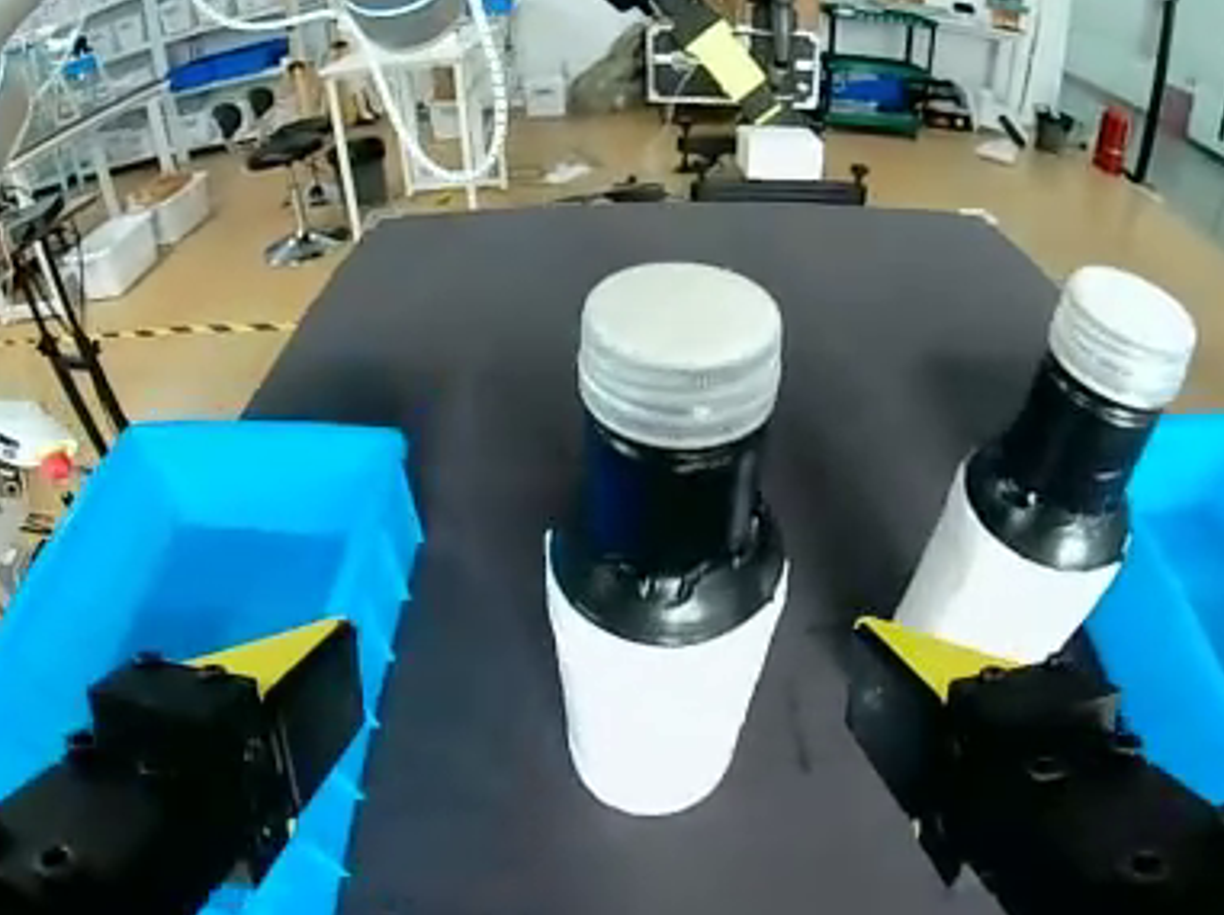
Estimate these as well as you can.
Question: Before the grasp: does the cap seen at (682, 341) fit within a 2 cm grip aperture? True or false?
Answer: false

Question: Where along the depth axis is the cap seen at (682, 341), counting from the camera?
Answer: approximately 12.0 cm

